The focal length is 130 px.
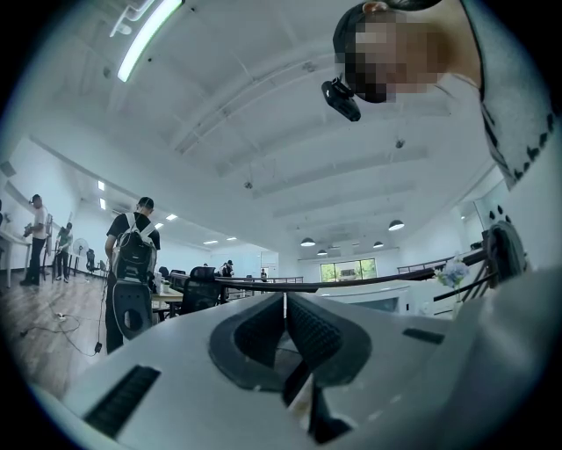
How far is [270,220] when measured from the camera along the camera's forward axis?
5.26 m

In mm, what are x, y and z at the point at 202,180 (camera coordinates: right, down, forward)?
(-1962, -1094, 2891)

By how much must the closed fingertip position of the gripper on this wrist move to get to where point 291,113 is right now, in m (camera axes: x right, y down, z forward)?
(0.155, -2.006, 1.805)

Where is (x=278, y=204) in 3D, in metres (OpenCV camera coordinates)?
(-0.107, -0.732, 4.670)

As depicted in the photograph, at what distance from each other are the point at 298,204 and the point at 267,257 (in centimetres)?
262.4

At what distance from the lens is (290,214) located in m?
4.82

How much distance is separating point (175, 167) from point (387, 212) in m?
6.70

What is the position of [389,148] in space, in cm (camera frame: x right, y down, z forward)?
(253.9, -179.2, 234.6)

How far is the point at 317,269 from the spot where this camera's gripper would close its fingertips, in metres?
6.04

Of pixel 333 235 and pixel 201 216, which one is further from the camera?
pixel 333 235

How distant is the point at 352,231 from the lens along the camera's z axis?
5.40 meters

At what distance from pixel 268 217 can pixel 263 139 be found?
307.3 centimetres

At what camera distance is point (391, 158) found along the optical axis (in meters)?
2.56

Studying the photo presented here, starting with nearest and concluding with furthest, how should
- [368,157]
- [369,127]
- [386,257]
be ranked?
1. [369,127]
2. [368,157]
3. [386,257]

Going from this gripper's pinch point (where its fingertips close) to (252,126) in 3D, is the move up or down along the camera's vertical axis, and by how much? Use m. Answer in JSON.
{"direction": "up", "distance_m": 1.907}

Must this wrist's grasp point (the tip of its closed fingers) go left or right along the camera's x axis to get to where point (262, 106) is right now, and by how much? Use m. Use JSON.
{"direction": "left", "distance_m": 0.336}

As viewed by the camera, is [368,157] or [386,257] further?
[386,257]

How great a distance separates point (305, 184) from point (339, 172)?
991mm

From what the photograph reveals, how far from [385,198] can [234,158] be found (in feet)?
15.45

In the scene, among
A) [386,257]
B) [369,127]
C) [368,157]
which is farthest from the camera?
[386,257]

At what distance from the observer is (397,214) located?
13.911 ft

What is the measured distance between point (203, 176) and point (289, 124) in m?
2.34

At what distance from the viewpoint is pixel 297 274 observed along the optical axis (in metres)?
5.68

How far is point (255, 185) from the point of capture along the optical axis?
12.443 feet

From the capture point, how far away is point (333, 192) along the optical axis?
4.00m

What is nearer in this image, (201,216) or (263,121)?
(263,121)

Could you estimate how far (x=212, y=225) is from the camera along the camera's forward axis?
316.2cm
